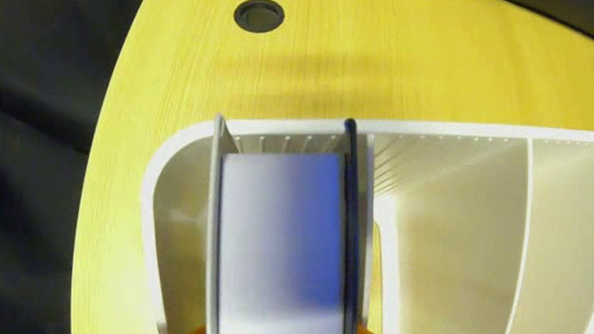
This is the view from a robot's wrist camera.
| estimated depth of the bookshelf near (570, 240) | 192 millimeters |
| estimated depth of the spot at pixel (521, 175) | 154 millimeters |
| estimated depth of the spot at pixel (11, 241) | 447 millimeters |
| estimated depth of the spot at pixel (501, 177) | 172 millimeters |
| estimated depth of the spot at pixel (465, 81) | 387 millimeters |
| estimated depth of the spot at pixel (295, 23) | 377 millimeters |
